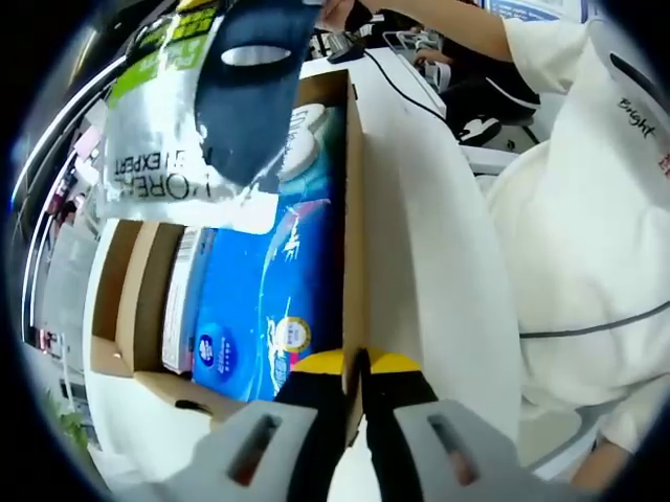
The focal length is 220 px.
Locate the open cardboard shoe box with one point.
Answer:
(354, 199)

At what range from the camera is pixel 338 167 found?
0.521 ft

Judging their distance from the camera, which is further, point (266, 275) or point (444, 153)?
point (444, 153)

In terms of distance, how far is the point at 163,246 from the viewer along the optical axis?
0.130 meters

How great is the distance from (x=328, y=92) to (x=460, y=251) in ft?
0.689

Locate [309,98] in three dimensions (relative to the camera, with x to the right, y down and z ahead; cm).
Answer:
(-4.7, -17.3, 19.7)

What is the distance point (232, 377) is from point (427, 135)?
0.302 meters

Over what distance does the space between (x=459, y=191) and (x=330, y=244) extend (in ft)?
0.468

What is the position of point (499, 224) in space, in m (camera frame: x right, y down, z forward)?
(0.156, -0.032, 0.192)

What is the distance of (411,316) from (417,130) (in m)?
0.222

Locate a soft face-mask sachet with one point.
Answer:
[199,114]

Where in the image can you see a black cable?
(408, 99)

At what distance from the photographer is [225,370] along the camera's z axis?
0.103 metres

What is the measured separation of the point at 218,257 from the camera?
5.48 inches

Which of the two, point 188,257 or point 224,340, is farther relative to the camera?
point 188,257

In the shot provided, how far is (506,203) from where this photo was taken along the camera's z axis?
0.637 feet

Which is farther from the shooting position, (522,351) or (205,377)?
(522,351)

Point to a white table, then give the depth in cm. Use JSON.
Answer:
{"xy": [429, 261], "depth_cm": 17.0}

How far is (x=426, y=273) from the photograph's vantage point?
6.58 inches

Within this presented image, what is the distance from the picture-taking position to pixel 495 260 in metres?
0.158

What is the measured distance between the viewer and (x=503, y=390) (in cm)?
11.5
